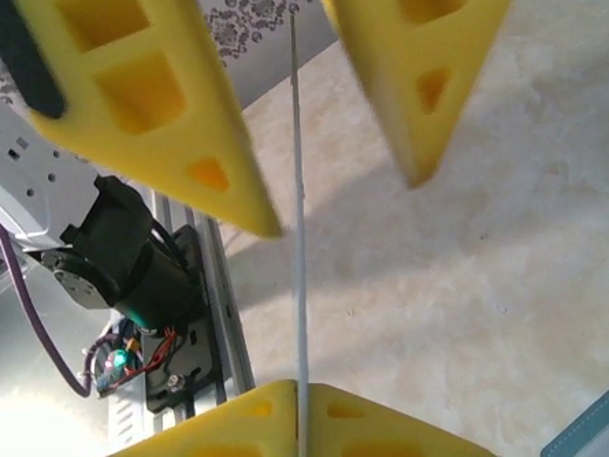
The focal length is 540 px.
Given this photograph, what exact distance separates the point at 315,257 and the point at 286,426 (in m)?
0.370

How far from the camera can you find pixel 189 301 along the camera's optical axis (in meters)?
0.479

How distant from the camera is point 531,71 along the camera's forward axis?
0.439m

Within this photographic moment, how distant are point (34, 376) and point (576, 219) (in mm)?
539

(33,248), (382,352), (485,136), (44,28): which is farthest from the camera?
(485,136)

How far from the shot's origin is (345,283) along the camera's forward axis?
41.1 cm

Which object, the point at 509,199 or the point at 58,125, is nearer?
the point at 58,125

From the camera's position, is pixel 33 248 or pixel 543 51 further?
pixel 543 51

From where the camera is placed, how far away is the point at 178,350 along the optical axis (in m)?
0.454

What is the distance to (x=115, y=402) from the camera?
473mm

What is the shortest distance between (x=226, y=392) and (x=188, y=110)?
0.366 metres

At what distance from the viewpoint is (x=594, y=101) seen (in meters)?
0.385

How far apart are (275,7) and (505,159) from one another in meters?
0.405

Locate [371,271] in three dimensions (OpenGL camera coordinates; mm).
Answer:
(50, -32, -405)

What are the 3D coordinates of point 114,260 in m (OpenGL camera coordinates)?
(-0.144, -0.024, -0.406)

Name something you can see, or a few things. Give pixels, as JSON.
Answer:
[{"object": "card", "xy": [297, 216]}]

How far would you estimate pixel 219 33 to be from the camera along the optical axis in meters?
0.676

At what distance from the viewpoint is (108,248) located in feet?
1.321
